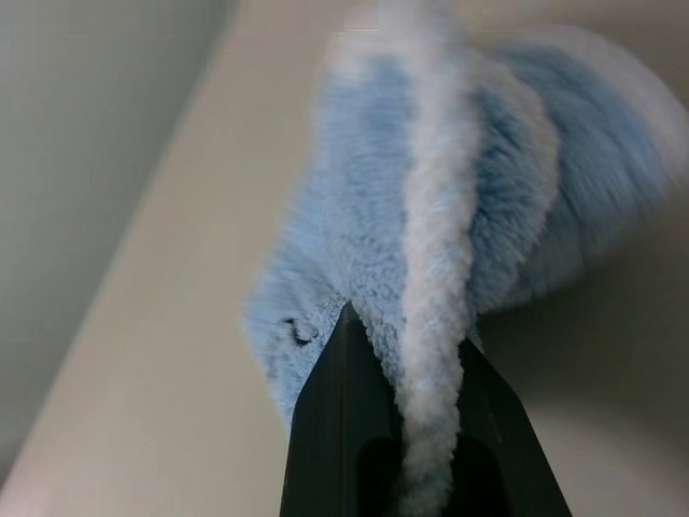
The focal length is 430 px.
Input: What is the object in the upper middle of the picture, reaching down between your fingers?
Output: It is a fuzzy cloth, probably a towel.
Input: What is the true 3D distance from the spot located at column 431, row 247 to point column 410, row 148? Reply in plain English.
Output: I get 0.016 meters.
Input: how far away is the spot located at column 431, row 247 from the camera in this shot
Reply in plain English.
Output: Close to 0.063 meters.
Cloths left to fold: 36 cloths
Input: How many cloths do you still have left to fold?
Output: I have 36 cloths left to fold.
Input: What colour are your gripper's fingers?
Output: My gripper's fingers are black.
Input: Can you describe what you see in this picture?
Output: I see my dark gripper fingers around a fluffy light blue cloth with a whitish edge, over a plain beige surface with a grey area at the upper left.
